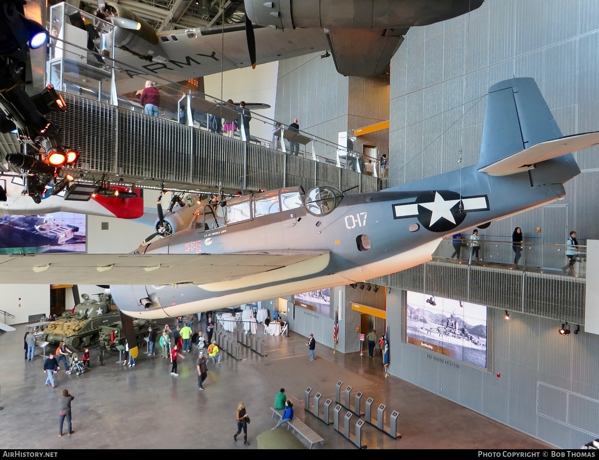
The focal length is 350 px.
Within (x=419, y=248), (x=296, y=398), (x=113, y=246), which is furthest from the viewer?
(x=113, y=246)

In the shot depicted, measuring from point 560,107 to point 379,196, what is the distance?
22.4 ft

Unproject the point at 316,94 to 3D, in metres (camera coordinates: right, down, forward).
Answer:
(0.93, -7.40, 19.02)

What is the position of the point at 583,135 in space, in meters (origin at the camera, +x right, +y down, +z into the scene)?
(3.09, -1.03, 3.79)

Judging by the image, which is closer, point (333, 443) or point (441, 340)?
point (333, 443)

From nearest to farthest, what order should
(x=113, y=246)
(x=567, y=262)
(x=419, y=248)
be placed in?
(x=419, y=248) < (x=567, y=262) < (x=113, y=246)

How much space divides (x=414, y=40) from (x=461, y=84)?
2.93 meters

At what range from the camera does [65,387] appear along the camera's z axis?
420 inches

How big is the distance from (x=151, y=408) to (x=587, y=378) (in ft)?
34.7

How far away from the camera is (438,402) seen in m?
10.5

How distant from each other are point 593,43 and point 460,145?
12.7 feet

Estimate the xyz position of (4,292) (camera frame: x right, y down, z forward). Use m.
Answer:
(-15.63, 3.32, 18.44)

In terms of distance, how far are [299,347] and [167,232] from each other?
9175 millimetres

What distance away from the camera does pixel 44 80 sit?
15.4ft

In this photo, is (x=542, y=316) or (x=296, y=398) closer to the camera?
(x=542, y=316)

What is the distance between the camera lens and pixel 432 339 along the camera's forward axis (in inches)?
442

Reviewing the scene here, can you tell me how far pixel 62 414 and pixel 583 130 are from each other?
14.1 m

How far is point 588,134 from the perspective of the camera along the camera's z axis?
374cm

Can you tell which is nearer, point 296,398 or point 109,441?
point 109,441

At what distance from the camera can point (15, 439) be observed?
7688mm

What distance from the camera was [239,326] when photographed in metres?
18.4

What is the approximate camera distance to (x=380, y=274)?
611 centimetres

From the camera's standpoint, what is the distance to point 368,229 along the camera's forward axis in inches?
229
